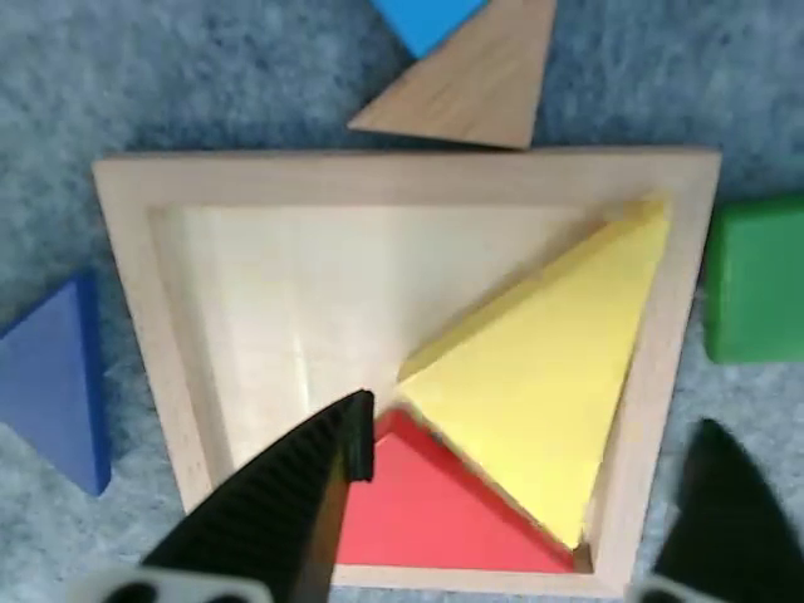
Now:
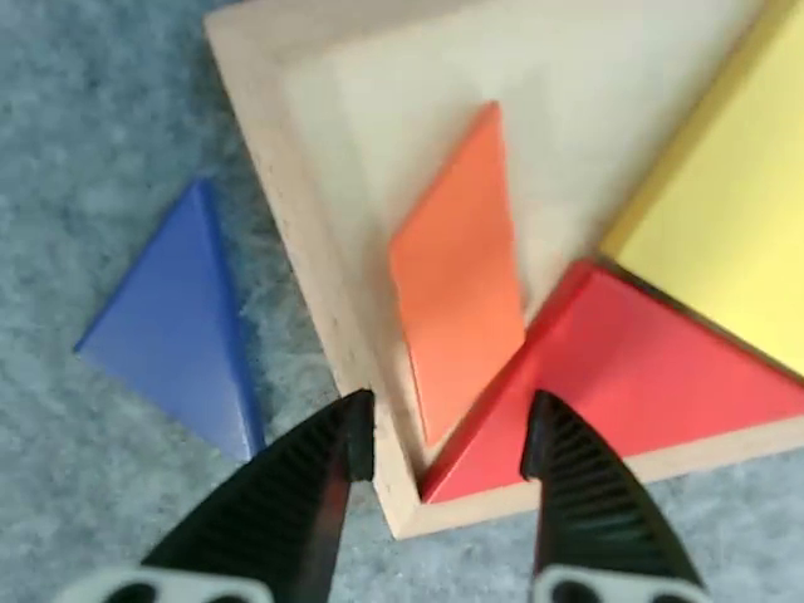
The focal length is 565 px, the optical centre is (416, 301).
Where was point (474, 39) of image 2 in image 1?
[332, 225]
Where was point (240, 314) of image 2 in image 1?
[104, 375]
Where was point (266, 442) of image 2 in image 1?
[112, 475]
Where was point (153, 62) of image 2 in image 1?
[58, 169]
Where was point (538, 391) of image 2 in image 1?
hidden
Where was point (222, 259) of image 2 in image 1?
[91, 336]
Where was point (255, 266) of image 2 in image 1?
[125, 341]
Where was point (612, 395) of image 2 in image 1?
[399, 520]
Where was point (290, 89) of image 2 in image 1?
[167, 226]
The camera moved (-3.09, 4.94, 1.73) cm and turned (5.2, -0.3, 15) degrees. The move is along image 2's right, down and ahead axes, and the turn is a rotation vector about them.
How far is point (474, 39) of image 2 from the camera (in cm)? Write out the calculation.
Same point in image 1: (332, 225)
Lens distortion: small
Corrected for the turn = (332, 225) rotated by (-5.2, 0.3, -15) degrees = (325, 300)
Parallax in y = 300 - 39 = 261 px
Pixels from centre = 300 - 301 = -1 px
Depth = (focal length * move down - pixels from centre * move ahead) / parallax = (565 * 4.94 - (-1) * 1.73) / 261 = (2791.1 - (-1.73)) / 261 = 2792.83 / 261 = 10.7 cm
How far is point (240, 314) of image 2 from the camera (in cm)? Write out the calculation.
Same point in image 1: (104, 375)
Lens distortion: small
Corrected for the turn = (104, 375) rotated by (-5.2, 0.3, -15) degrees = (138, 507)
Parallax in y = 507 - 314 = 193 px
Pixels from centre = 507 - 301 = 206 px
Depth = (focal length * move down - pixels from centre * move ahead) / parallax = (565 * 4.94 - 206 * 1.73) / 193 = (2791.1 - 356.38) / 193 = 2434.72 / 193 = 12.6 cm
